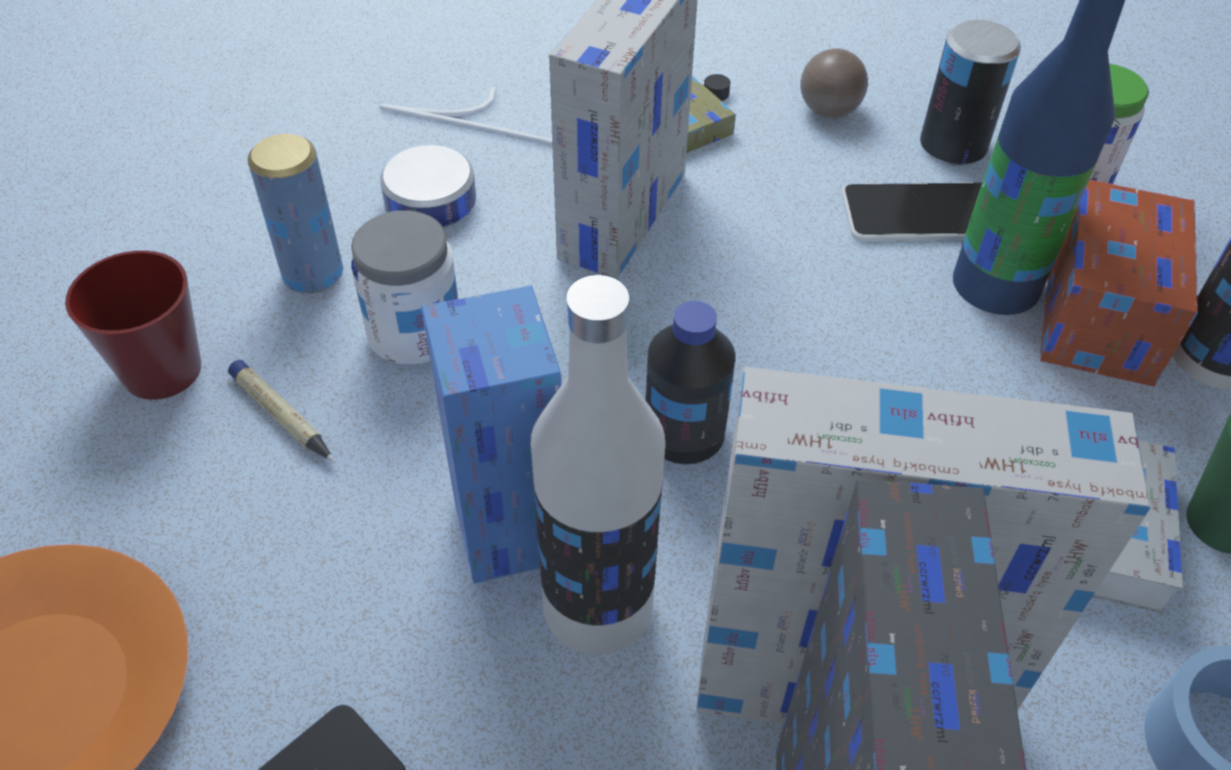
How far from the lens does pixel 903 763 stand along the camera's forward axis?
41.3 centimetres

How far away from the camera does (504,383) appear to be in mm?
646

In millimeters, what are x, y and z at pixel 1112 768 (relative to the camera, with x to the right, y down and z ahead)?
(312, 241, 717)

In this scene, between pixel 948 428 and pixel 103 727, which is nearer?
pixel 948 428

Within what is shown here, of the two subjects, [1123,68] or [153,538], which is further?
[1123,68]

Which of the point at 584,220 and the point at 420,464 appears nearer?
the point at 420,464

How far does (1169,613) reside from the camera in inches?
31.02

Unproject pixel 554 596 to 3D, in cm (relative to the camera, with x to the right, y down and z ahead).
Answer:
(-3.9, 13.5, 72.7)

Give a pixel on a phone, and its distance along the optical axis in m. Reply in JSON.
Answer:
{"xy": [909, 211], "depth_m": 1.043}

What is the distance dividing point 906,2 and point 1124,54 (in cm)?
24.0

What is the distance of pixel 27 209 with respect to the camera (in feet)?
3.424

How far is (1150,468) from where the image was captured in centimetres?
82.5

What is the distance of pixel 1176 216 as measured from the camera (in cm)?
92.3

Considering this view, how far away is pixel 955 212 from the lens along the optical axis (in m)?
1.043

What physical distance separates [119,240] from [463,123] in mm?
337

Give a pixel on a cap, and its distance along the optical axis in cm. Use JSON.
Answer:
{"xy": [718, 86], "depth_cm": 115.3}

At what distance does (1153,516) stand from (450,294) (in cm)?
54.1

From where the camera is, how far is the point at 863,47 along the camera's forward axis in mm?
1226

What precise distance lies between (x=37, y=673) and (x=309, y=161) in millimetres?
414
